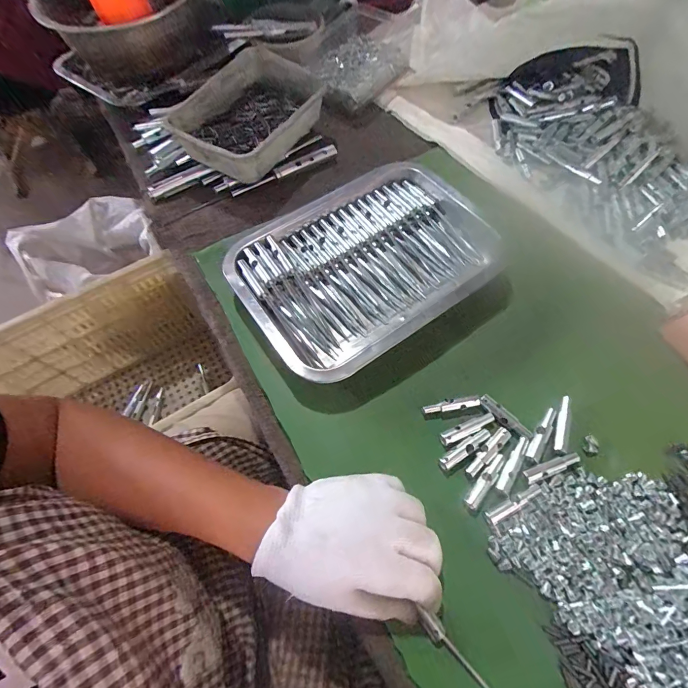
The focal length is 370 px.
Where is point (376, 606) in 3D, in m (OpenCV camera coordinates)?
(0.022, 0.179, 0.255)

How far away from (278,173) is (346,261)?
6.49 inches

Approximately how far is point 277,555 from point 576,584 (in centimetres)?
22.0

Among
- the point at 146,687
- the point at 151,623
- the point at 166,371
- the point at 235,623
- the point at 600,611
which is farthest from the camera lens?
the point at 166,371

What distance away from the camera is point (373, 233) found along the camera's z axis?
0.406m

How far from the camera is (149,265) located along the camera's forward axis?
0.804 m

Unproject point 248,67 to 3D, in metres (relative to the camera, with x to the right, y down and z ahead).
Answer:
(-0.127, -0.367, 0.496)

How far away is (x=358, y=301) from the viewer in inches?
14.90

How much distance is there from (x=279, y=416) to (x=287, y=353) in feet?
0.198

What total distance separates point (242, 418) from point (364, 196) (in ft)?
0.965

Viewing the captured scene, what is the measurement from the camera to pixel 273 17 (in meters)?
0.555

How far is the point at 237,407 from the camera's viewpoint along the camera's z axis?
1.485 feet

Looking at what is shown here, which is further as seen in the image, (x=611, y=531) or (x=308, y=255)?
(x=308, y=255)

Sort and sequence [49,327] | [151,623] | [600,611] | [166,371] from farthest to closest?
[166,371]
[49,327]
[600,611]
[151,623]

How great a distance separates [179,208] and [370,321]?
28.7 centimetres

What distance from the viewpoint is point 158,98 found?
523 millimetres

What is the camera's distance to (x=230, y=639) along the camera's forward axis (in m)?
0.330

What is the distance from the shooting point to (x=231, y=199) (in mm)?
467

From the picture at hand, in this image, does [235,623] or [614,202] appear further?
[614,202]

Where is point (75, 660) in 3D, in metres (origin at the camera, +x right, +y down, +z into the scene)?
(-0.128, 0.151, 0.178)

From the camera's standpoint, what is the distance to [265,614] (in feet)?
1.204

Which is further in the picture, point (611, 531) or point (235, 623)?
point (235, 623)

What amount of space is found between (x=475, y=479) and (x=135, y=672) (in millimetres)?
251
